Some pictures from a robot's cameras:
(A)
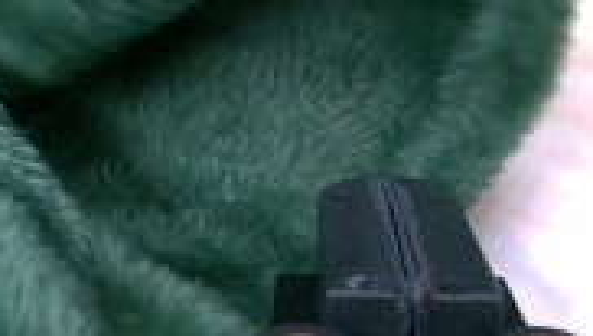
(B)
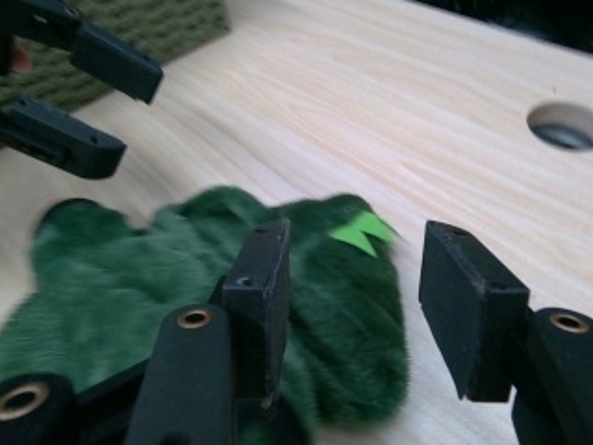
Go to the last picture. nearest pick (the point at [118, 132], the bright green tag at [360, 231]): The bright green tag at [360, 231].
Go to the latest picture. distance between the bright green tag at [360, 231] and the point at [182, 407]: 0.136 metres.
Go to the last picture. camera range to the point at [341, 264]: 0.164 metres.
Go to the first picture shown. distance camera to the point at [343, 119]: 0.112 metres.
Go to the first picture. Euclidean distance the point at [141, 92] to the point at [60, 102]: 0.015 metres.
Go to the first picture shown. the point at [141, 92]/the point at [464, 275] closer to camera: The point at [464, 275].
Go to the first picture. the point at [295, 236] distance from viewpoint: 0.100 metres.
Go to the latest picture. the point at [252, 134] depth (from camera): 0.285 metres.
